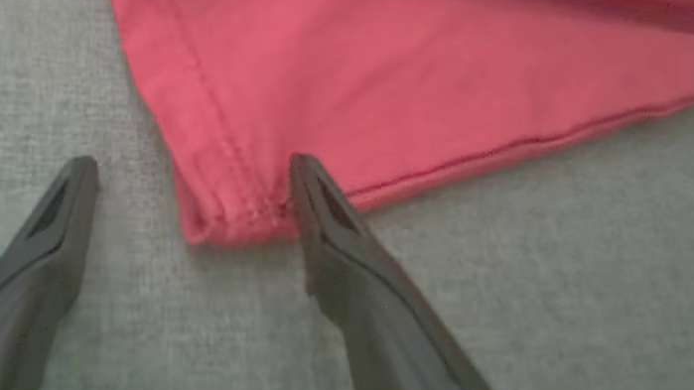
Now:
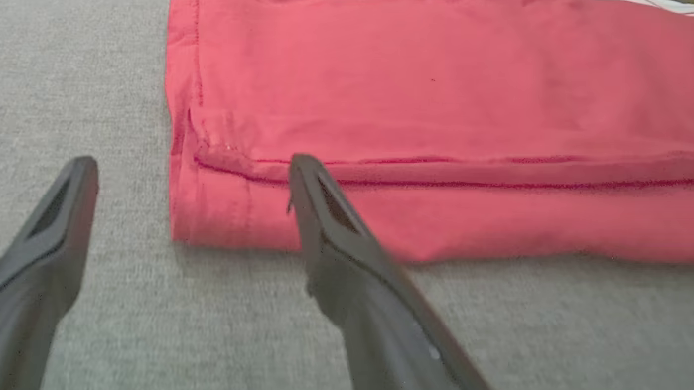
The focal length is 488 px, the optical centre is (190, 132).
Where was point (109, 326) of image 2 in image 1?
out of view
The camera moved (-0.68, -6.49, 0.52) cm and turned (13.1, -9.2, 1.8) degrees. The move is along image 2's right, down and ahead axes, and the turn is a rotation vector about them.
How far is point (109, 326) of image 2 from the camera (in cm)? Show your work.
Match in image 1: out of view, so can't triangulate
Estimated depth ≈ 13.7 cm
